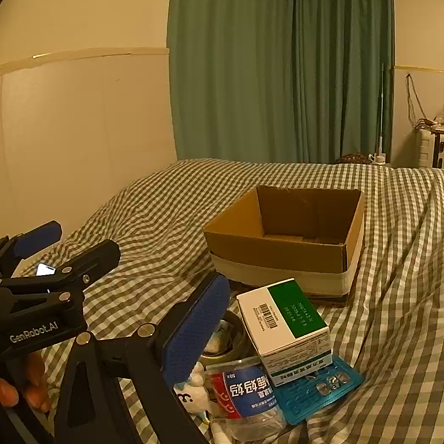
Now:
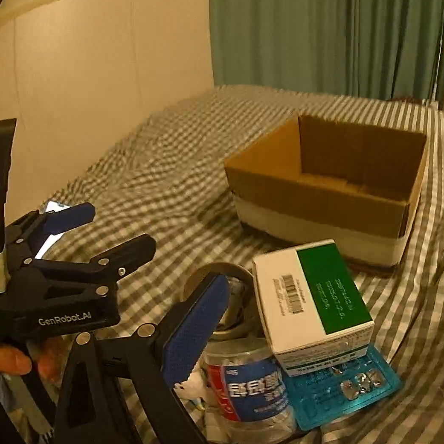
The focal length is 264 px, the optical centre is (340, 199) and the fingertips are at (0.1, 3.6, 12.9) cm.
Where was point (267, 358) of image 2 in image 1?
[256, 365]
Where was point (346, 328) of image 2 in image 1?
[309, 332]
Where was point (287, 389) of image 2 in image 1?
[274, 394]
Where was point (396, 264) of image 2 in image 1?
[347, 294]
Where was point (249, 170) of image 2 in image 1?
[223, 233]
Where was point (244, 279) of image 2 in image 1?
[229, 320]
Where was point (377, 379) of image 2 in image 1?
[344, 379]
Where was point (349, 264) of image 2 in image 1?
[310, 299]
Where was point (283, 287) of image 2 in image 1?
[261, 312]
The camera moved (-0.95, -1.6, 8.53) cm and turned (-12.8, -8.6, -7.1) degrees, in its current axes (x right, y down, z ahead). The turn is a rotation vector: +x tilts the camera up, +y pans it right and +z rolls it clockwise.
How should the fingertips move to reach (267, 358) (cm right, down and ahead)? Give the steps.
In image 1: (256, 365)
Lens distortion: too large to triangulate
Depth ≈ 15.8 cm
Right of the camera ≈ -5.2 cm
Down from the camera ≈ 11.3 cm
From the fingertips = (right, down, depth) - fingertips = (-5.2, 11.3, 15.8) - (0.1, 3.6, 12.9) = (-5.3, 7.7, 2.9) cm
Would the fingertips close on that exact spot? no
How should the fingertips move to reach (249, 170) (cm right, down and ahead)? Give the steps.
In image 1: (223, 233)
Lens distortion: too large to triangulate
Depth ≈ 26.5 cm
Right of the camera ≈ -9.6 cm
Down from the camera ≈ -3.0 cm
From the fingertips = (right, down, depth) - fingertips = (-9.6, -3.0, 26.5) - (0.1, 3.6, 12.9) = (-9.7, -6.6, 13.6) cm
Would the fingertips close on that exact spot? no
